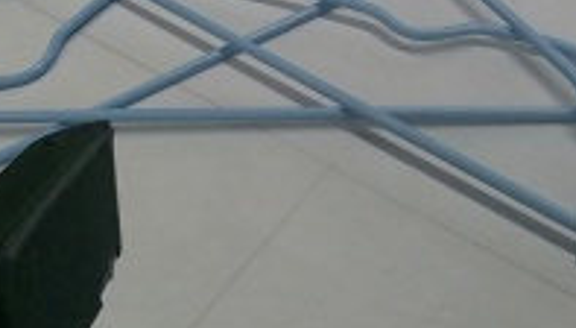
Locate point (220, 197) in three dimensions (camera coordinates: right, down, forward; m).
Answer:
(-0.021, 0.010, 0.202)

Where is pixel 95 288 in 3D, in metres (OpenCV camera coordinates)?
(-0.026, 0.016, 0.086)

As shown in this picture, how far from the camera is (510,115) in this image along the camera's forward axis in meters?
0.206

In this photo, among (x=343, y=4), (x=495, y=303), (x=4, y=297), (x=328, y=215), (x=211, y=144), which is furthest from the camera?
(x=343, y=4)

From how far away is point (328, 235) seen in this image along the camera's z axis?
0.622 ft

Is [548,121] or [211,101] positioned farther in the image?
[211,101]

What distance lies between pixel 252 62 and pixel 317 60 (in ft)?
0.079

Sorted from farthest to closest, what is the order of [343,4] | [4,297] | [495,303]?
[343,4] → [495,303] → [4,297]

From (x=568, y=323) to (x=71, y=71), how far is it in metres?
0.190

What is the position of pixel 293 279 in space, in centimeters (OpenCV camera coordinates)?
(0.2, 3.2, 18.2)

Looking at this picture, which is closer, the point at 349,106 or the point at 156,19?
the point at 349,106

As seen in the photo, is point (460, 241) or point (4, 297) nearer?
point (4, 297)

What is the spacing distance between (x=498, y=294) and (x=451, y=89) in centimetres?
7.6

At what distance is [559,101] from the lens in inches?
8.27

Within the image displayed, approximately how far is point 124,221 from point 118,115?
1.71 inches

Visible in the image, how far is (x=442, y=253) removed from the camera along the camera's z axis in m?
0.182

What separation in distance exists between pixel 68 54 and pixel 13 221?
0.196m

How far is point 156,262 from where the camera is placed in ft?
0.625

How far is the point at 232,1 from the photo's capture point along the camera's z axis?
259mm

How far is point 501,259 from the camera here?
17.9cm

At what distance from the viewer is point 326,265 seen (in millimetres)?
184

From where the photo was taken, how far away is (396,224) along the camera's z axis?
18.9 centimetres

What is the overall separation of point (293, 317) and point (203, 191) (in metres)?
0.052
